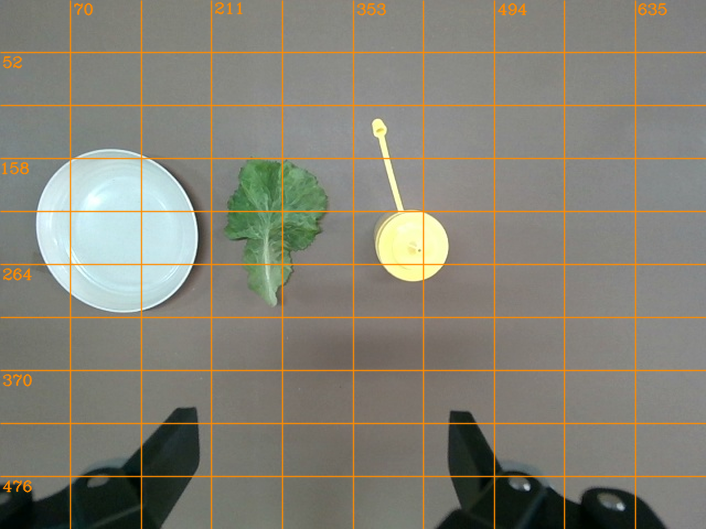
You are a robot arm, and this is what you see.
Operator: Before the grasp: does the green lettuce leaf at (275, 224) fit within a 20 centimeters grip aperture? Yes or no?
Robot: yes
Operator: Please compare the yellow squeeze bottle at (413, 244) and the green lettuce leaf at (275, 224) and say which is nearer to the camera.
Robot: Looks like the yellow squeeze bottle.
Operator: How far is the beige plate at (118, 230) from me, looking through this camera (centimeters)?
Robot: The beige plate at (118, 230) sits about 53.2 centimeters away.
